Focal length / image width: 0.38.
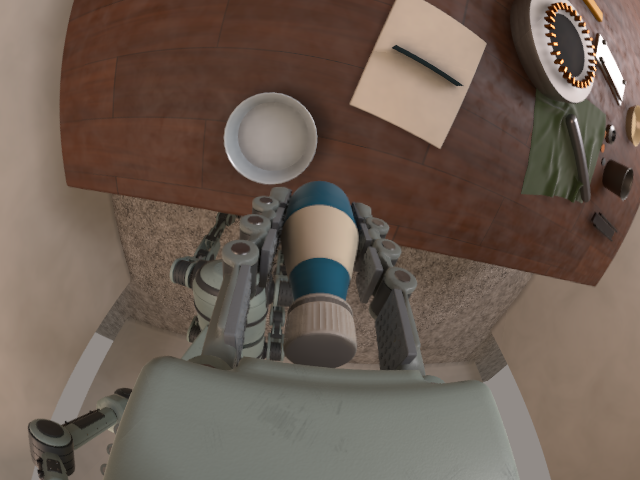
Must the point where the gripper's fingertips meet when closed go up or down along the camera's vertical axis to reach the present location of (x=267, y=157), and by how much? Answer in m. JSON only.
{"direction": "up", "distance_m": 0.129}

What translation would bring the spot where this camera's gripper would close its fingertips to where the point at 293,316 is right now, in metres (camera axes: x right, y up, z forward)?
(-0.008, -0.035, -0.074)

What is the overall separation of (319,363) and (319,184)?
0.10 m

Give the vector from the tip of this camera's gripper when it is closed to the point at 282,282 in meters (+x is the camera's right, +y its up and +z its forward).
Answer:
(-0.123, -0.150, 0.640)

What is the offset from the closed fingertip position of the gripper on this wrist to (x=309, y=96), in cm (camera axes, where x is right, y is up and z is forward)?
(-1.6, 21.7, 19.1)

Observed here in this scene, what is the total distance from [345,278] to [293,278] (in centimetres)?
2.1

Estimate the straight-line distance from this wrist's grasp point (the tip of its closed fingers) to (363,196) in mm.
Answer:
304

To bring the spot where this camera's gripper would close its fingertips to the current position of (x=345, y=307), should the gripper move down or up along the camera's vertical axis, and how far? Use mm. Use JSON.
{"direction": "down", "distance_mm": 34}

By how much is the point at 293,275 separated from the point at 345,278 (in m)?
0.02

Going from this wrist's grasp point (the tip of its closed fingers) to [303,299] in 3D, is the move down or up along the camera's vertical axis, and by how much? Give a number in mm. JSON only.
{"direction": "down", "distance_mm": 30}

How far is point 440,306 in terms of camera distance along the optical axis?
1.71 metres

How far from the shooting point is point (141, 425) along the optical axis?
24 mm

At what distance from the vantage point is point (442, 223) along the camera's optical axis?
18.30 inches

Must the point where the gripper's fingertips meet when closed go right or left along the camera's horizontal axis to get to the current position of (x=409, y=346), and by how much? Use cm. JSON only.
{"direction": "right", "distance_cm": 2.9}

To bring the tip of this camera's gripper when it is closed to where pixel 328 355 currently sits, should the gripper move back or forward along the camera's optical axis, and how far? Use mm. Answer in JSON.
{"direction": "back", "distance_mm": 77}

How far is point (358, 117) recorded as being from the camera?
0.36 metres

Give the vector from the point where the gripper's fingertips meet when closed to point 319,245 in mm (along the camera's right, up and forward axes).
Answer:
(0, -13, -50)

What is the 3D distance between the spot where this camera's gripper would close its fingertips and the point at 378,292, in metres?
0.06

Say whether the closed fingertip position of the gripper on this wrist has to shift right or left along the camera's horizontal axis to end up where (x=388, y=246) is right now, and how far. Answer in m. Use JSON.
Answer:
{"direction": "right", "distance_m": 0.035}

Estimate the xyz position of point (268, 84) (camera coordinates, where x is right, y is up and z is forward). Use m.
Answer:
(-0.082, 0.247, 0.327)
